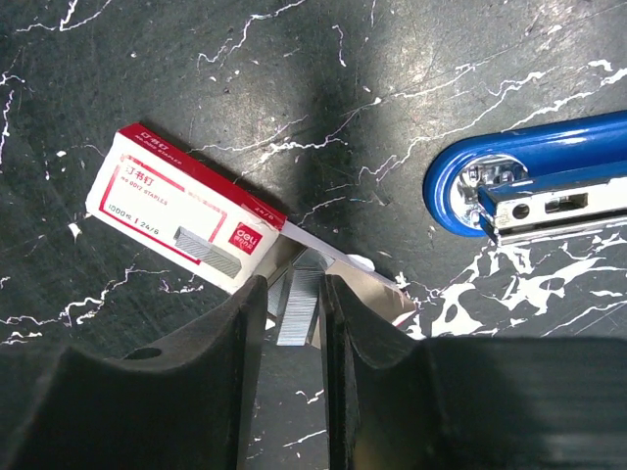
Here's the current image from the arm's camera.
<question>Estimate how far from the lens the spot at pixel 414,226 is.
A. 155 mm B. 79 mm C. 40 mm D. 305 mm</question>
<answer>A</answer>
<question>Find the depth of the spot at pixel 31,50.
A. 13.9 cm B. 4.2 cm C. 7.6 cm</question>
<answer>A</answer>
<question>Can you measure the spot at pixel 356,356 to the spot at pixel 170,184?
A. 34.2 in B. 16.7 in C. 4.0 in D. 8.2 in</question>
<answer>C</answer>
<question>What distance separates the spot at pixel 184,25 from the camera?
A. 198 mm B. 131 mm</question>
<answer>B</answer>
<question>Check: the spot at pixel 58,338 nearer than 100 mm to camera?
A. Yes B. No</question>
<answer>B</answer>
